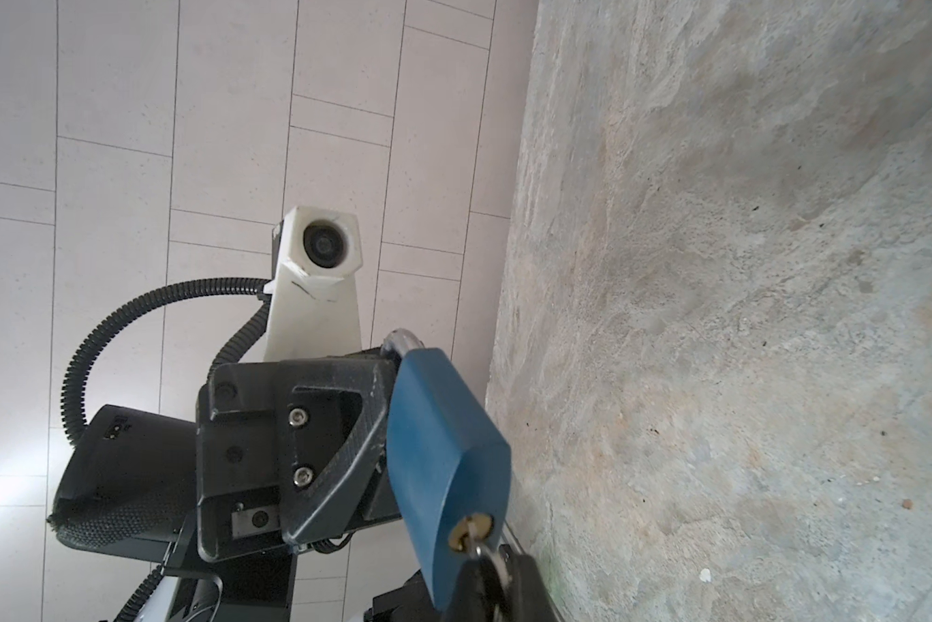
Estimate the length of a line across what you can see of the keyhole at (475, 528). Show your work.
Real span ≈ 1.1 cm
Edges: (449, 546), (492, 517)
Span in pixels = √((492 - 449)² + (546 - 517)²) = 52 px
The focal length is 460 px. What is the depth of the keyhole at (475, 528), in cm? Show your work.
Depth = focal length × real span / span in pixels = 460 × 1.1 / 52 = 9.7 cm
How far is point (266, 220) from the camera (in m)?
0.609
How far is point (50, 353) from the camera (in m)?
0.566
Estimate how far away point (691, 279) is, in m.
0.294
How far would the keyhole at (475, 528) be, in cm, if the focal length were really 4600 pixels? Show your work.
Depth = focal length × real span / span in pixels = 4600 × 1.1 / 52 = 97.3 cm
